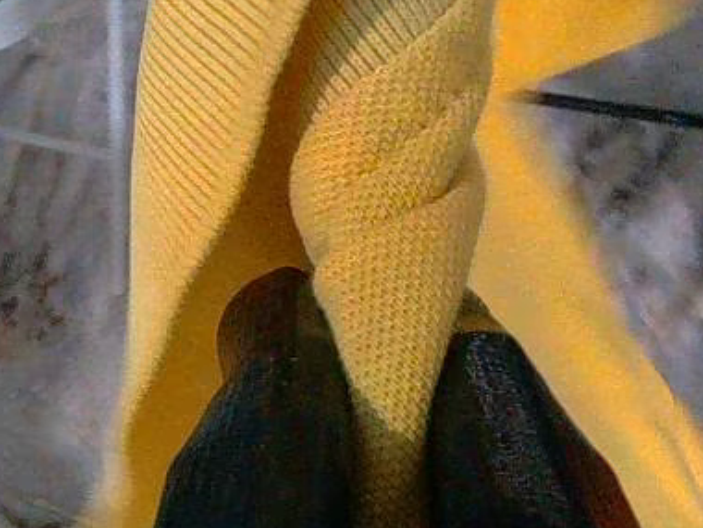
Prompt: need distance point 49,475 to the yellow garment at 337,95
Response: 82.9 cm

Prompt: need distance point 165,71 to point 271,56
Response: 1.7 cm

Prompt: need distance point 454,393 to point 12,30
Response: 72.5 cm

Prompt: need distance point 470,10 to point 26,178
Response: 106.9 cm

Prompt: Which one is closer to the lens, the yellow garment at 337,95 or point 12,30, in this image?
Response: The yellow garment at 337,95

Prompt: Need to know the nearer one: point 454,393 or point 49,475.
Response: Point 454,393

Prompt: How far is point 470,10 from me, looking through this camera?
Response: 7.5 cm

